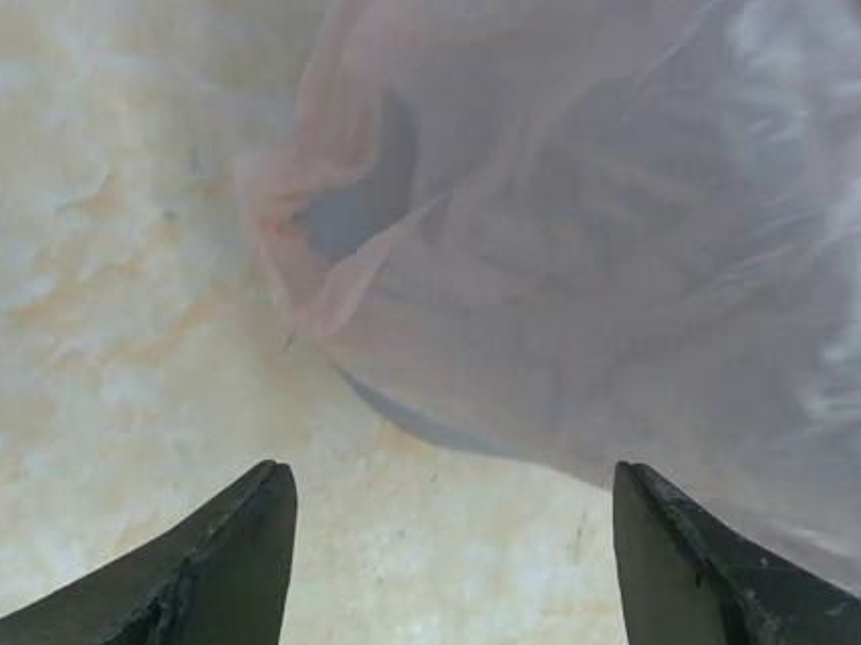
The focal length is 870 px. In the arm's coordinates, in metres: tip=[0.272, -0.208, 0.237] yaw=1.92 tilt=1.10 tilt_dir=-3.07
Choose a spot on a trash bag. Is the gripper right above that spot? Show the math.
Trash bag: at (736, 206)
Where the gripper would land: (188, 496)
Gap right in the image ≈ 0.024 m
Gap up in the image ≈ 0.039 m
Image right, in the arm's axes = (cos(yaw), sin(yaw)) = (cos(1.92), sin(1.92)) = (-0.342, 0.940)
Image up, in the arm's axes = (-sin(yaw), cos(yaw)) = (-0.940, -0.342)
Move = gap right × image right + gap up × image up = 0.024 × (-0.342, 0.940) + 0.039 × (-0.940, -0.342) = (-0.045, 0.009) m
New position = tip + move = (0.272, -0.208) + (-0.045, 0.009) = (0.227, -0.199) m
Distance to move = √((-0.045)² + 0.009²) = 0.046 m
Lined up (within 0.02 m)? 0.046 ≥ 0.02, so no
